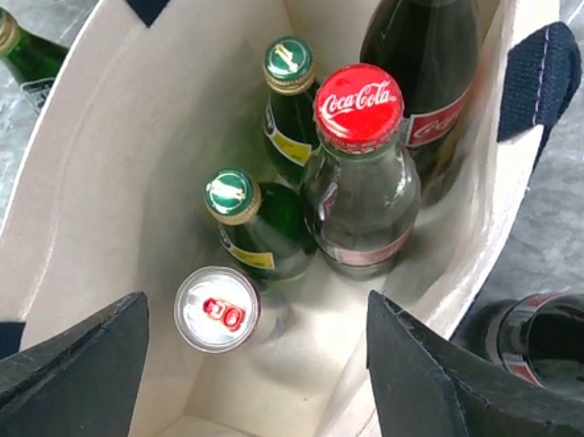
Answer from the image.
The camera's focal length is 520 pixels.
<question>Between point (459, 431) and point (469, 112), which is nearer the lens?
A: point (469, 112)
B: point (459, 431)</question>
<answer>B</answer>
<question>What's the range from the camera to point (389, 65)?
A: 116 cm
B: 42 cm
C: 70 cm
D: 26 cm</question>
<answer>D</answer>
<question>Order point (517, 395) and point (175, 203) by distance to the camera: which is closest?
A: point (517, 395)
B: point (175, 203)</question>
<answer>A</answer>
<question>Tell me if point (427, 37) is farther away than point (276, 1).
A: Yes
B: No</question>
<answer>B</answer>
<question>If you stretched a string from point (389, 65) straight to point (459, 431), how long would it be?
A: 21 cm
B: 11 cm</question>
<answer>A</answer>
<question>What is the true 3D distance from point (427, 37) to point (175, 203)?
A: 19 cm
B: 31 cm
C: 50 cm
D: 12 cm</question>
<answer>A</answer>
